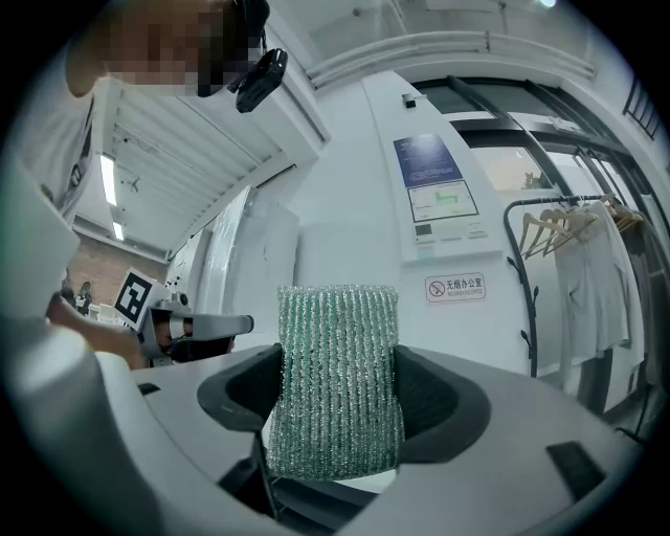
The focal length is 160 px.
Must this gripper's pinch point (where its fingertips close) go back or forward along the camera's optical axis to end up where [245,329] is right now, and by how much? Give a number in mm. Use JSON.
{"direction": "forward", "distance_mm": 70}

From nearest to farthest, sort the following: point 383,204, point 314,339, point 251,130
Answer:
point 314,339 < point 383,204 < point 251,130

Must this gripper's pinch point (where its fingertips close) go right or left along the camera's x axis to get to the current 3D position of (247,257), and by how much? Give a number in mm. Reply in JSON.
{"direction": "left", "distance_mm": 370}

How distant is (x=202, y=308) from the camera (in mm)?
624

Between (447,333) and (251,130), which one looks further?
(251,130)

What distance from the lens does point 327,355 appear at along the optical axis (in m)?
0.081

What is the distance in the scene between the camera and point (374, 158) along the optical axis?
36.67 inches

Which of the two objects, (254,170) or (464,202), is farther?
(254,170)

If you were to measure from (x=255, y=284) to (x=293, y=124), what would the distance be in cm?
117.9

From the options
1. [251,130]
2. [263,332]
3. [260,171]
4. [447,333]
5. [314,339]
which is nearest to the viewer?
[314,339]

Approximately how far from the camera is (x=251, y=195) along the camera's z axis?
0.664 metres

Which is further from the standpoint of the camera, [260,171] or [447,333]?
[260,171]

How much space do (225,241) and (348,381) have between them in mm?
763

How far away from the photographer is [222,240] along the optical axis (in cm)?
65.3

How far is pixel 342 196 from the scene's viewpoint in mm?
940

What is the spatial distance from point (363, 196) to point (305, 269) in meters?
0.548

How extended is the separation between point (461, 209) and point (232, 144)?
2.020 meters

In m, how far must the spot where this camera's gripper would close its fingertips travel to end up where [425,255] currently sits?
0.624

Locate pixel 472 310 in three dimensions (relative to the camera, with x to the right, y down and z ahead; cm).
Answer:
(52.7, 16.3, 48.9)

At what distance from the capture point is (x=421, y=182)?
0.692 meters

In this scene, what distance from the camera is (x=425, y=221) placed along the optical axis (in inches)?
24.90

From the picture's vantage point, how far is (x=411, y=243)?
25.11 inches

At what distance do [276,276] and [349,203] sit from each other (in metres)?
0.586

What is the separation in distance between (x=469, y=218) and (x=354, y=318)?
2.497 feet

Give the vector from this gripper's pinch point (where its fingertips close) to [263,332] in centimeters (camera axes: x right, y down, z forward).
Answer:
(-30.6, 22.2, 50.8)

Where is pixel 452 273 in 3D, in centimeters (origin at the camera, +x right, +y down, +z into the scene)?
(47.9, 2.2, 56.5)

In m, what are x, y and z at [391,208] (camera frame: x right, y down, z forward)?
(0.286, -0.311, 0.772)
